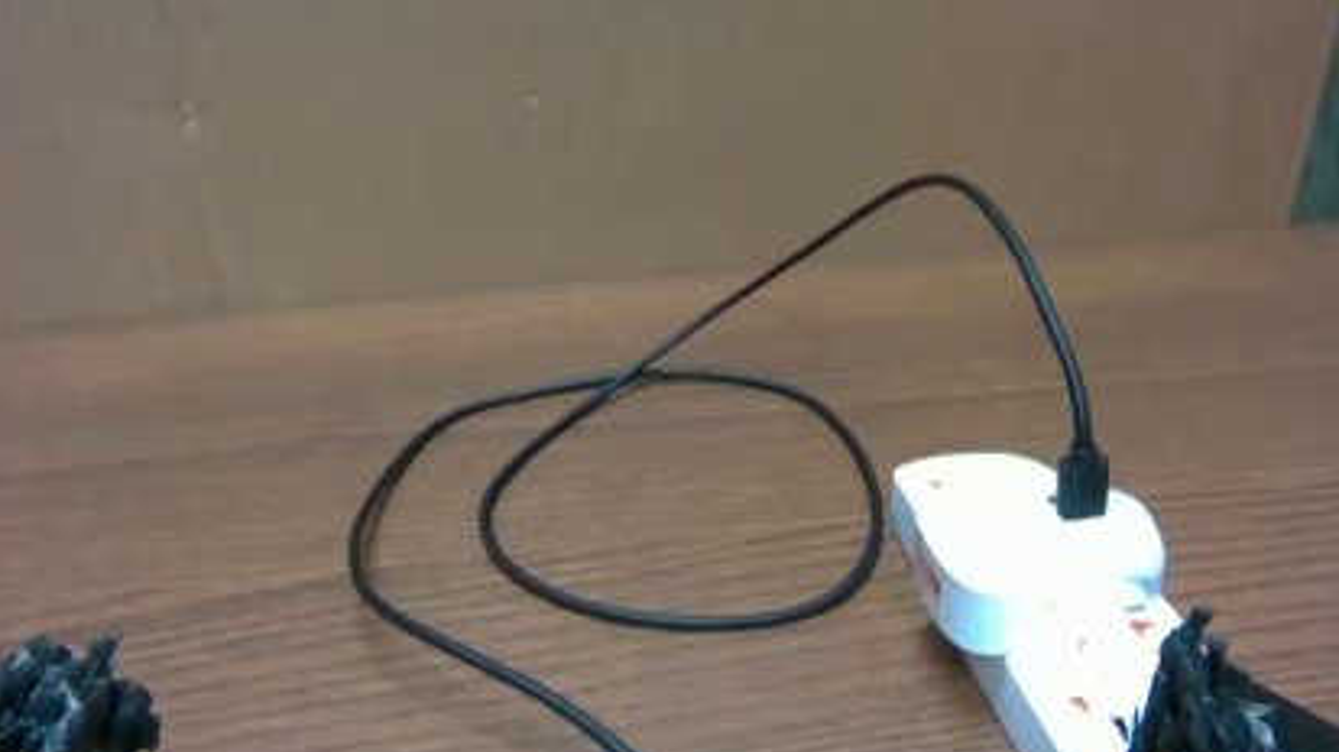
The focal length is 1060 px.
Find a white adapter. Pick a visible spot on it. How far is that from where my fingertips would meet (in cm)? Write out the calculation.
Where the fingertips would meet: at (630, 702), depth ≈ 9.5 cm
White adapter: at (1035, 581), depth ≈ 30.2 cm
Forward = object depth - fingertip depth = 30.2 - 9.5 = 20.7 cm
Right of the fingertips ≈ 11.6 cm
Down from the fingertips ≈ 4.2 cm
Straight-line distance = sqrt(forward^2 + right^2 + down^2) = sqrt(20.7^2 + 11.6^2 + 4.2^2) = 24.1 cm
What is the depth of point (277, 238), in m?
0.614
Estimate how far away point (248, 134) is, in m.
0.588
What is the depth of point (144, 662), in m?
0.363
